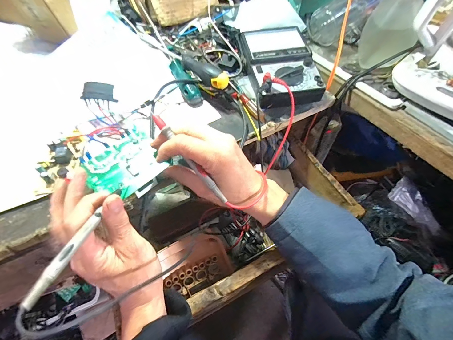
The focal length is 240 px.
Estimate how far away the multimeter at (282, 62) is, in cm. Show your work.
Opposite edges: (269, 29), (289, 106)
Actual size ≈ 14.1 cm
Size in pixels = √((289 − 269)² + (106 − 29)²) = 80 px
Depth = focal length × actual size / size in pixels = 240 × 14.1 / 80 = 42.3 cm
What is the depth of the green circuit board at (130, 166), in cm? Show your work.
Opposite edges: (86, 185), (151, 140)
Actual size ≈ 10.0 cm
Size in pixels = √((151 − 86)² + (185 − 140)²) = 79 px
Depth = focal length × actual size / size in pixels = 240 × 10.0 / 79 = 30.4 cm
